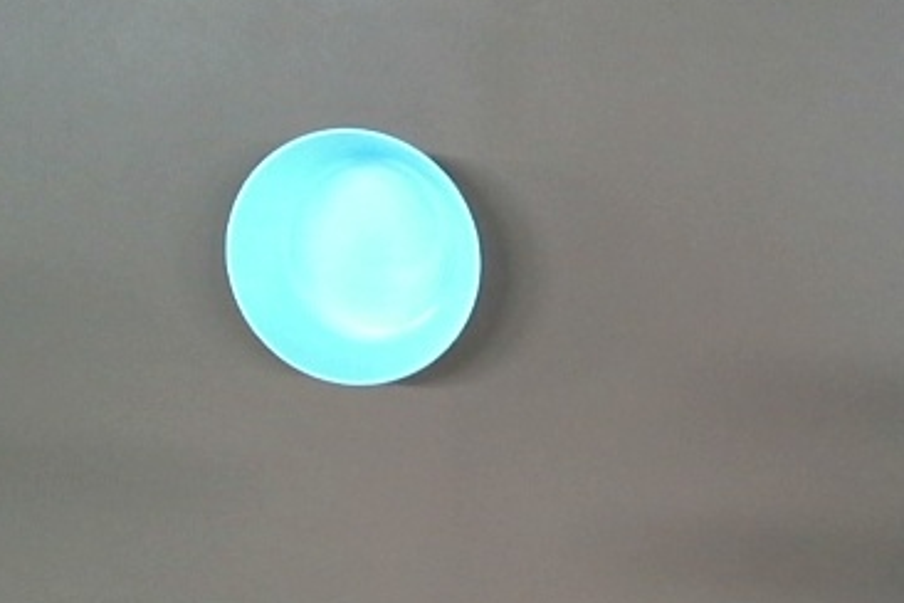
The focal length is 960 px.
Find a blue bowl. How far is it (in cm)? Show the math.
Position in the image: (354, 260)
Endpoints: (354, 129), (354, 384)
Size in the image = 384 - 129 = 255 px
Physical size ≈ 12.0 cm
Depth = focal length * physical size / size in the image = 960 * 12.0 / 255 = 45.2 cm
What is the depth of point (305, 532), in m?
0.53
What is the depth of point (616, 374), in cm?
50.4
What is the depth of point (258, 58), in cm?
46.5
